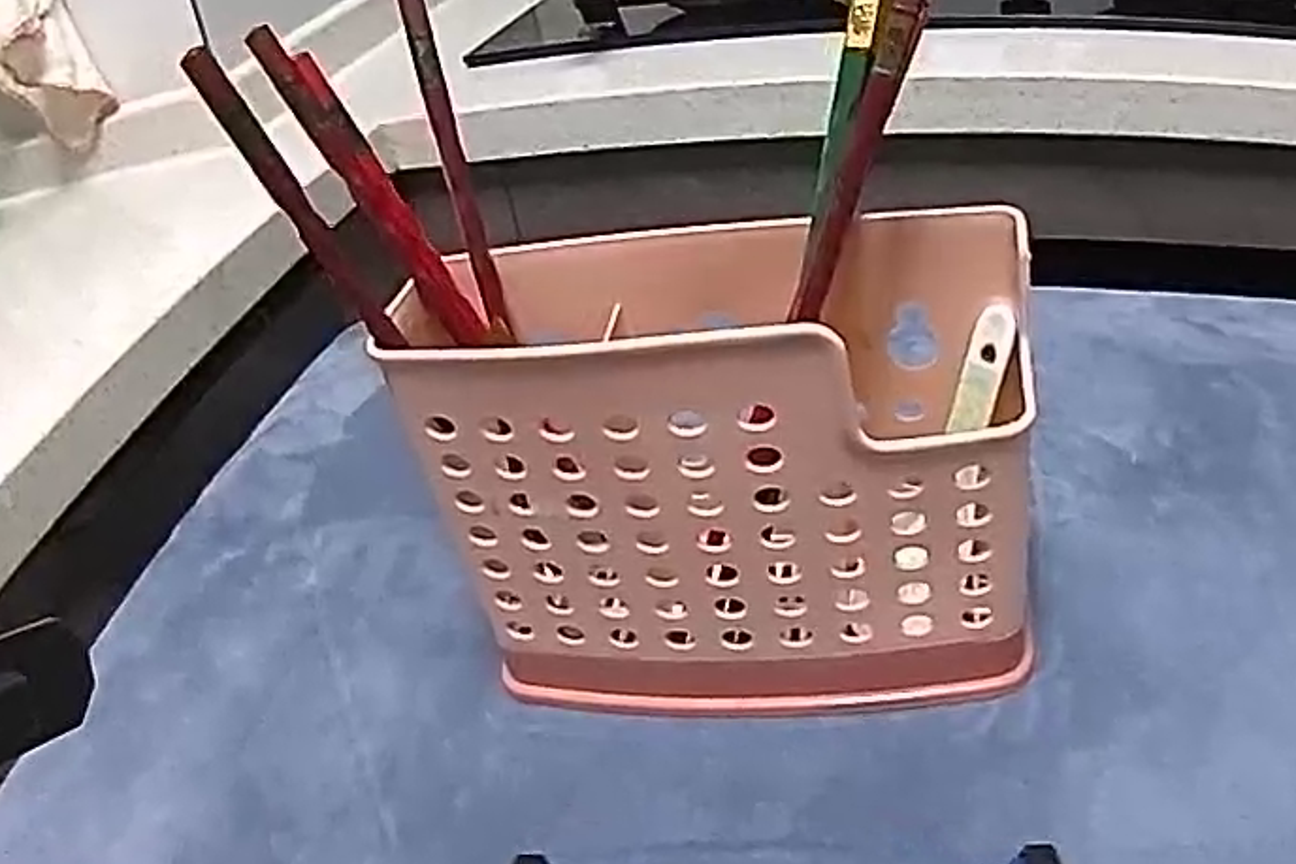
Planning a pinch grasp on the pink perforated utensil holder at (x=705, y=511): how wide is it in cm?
17.8cm
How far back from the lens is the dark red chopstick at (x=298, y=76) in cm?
30.6cm
